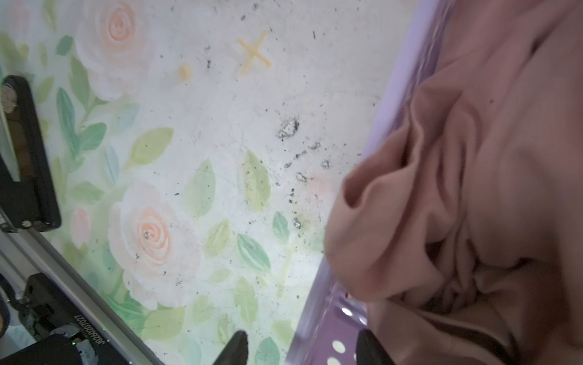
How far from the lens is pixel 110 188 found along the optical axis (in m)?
0.250

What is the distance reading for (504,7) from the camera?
130 millimetres

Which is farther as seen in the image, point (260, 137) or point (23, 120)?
point (23, 120)

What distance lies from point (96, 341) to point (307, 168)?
273 mm

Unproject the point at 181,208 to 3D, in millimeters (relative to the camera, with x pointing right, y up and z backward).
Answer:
(-96, -23, -220)

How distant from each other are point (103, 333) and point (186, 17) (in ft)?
0.967

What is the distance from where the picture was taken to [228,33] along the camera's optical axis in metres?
0.197

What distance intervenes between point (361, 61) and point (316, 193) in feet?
0.285

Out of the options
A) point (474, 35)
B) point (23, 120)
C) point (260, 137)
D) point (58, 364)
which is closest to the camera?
point (474, 35)

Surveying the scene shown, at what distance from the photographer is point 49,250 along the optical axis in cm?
28.8

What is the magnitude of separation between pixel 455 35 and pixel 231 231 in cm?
19.5

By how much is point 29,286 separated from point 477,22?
1.546 ft

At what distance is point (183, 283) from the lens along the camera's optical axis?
22.3 centimetres

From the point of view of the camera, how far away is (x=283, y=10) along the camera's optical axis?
0.181m

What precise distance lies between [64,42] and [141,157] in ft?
0.453

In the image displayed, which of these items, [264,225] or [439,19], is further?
[264,225]

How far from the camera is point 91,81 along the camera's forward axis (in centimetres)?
25.2

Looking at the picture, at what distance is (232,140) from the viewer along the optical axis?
0.199 m

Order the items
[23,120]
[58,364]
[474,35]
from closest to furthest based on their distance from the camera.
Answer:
[474,35]
[58,364]
[23,120]

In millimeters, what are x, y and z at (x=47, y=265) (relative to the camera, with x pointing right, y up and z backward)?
(-278, -89, -286)

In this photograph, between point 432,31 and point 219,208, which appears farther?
point 219,208

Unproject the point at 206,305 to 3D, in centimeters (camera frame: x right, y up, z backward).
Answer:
(-7.5, -10.3, -21.5)

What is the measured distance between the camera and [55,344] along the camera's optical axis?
9.31 inches
